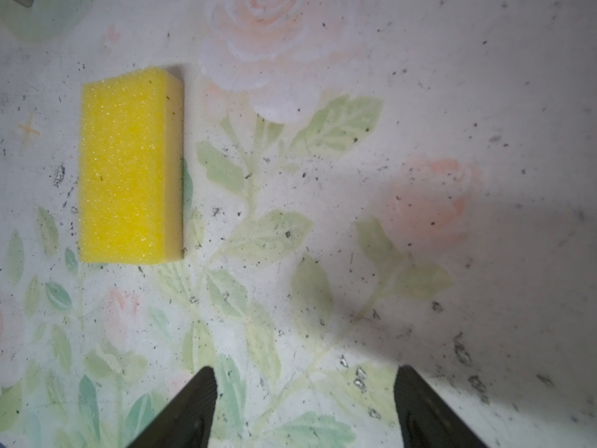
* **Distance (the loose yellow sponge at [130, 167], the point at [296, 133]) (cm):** 10.7
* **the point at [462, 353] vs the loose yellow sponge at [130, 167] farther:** loose yellow sponge at [130, 167]
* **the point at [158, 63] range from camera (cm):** 18.9
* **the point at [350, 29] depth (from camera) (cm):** 14.3
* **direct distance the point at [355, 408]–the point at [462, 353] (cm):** 6.2
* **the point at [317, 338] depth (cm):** 14.0
